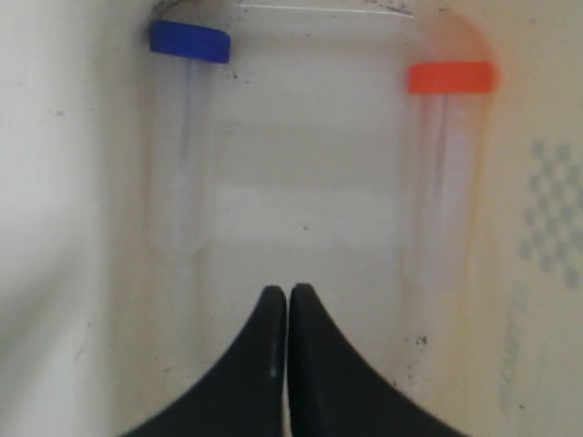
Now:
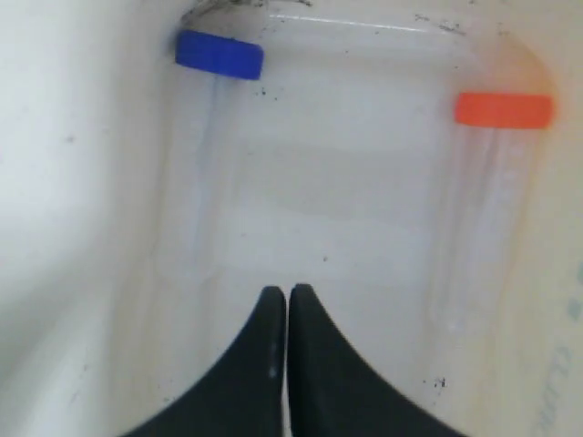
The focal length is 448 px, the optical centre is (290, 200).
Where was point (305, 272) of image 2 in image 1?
[288, 242]
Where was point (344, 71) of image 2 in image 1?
[306, 52]
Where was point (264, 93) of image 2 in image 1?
[236, 77]
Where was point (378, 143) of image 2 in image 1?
[342, 116]
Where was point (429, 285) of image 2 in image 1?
[399, 245]
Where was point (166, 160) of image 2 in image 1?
[148, 145]
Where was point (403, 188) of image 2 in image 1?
[367, 157]
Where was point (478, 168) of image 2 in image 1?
[433, 134]
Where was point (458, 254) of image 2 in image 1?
[422, 214]
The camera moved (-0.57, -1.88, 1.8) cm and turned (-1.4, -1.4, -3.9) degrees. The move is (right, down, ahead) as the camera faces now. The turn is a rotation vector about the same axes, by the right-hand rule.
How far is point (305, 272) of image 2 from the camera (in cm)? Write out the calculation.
Same point in image 1: (288, 242)
Lens distortion: small
Without the rotation = (288, 242) rotated by (1.4, 1.4, 3.9) degrees = (296, 231)
Disparity in y = 231 - 272 = -41 px
Pixels from centre = 231 - 200 = 31 px
Depth = (focal length × move down - pixels from centre × move ahead) / disparity = (448 × (-1.88) - 31 × 1.8) / (-41) = (-842.24 - 55.8) / (-41) = -898.04 / (-41) = 21.9 cm
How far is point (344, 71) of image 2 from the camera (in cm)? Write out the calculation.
Same point in image 1: (306, 52)
Lens distortion: small
Without the rotation = (306, 52) rotated by (1.4, 1.4, 3.9) degrees = (328, 41)
Disparity in y = 41 - 71 = -30 px
Pixels from centre = 41 - 200 = -159 px
Depth = (focal length × move down - pixels from centre × move ahead) / disparity = (448 × (-1.88) - (-159) × 1.8) / (-30) = (-842.24 - (-286.2)) / (-30) = -556.04 / (-30) = 18.5 cm
